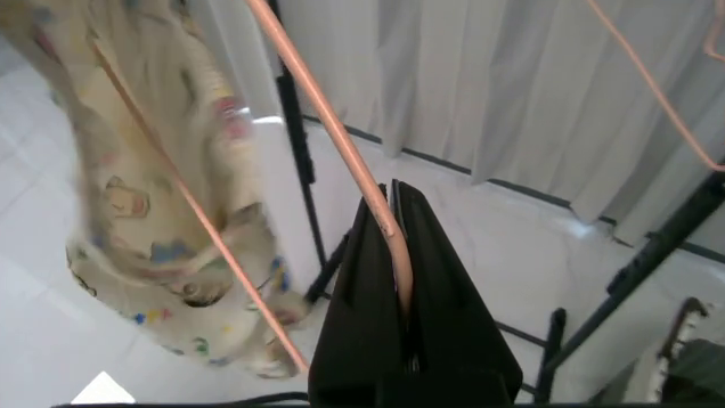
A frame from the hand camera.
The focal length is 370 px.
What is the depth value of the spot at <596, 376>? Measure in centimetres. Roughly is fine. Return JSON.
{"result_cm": 101}

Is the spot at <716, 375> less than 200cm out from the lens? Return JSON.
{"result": true}

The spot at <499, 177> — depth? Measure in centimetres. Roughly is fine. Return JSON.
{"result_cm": 146}

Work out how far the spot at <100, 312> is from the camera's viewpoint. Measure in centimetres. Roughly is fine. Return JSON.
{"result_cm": 119}

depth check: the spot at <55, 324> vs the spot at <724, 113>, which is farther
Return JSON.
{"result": "spot at <55, 324>"}

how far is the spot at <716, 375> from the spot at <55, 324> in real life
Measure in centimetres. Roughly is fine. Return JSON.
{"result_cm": 181}

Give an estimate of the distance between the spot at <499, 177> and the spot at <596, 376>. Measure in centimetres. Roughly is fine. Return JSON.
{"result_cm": 74}

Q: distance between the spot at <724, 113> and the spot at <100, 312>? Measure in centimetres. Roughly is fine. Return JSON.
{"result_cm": 186}

